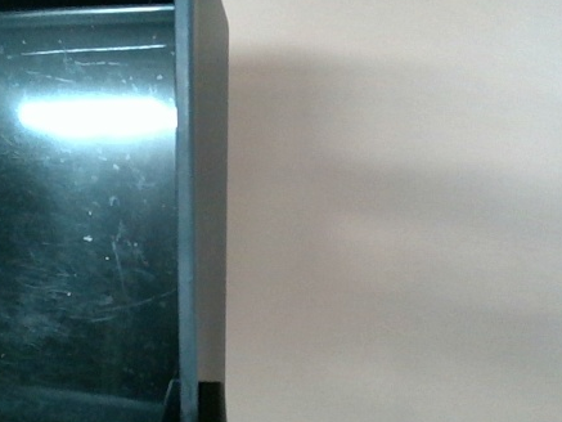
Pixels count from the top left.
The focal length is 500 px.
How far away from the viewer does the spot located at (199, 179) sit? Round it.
From the viewpoint of this photo, the spot located at (199, 179) is 13 centimetres away.
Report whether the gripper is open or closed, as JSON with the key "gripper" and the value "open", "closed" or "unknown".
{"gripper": "unknown"}
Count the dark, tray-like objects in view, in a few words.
One dark tray-like object
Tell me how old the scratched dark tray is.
I can't tell the tray's age from a photo.
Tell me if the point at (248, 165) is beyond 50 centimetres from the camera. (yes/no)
no
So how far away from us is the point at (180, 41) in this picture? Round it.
The distance between the lens and the point at (180, 41) is 12 centimetres.
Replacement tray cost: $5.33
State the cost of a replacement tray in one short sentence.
A replacement tray costs $5.33.
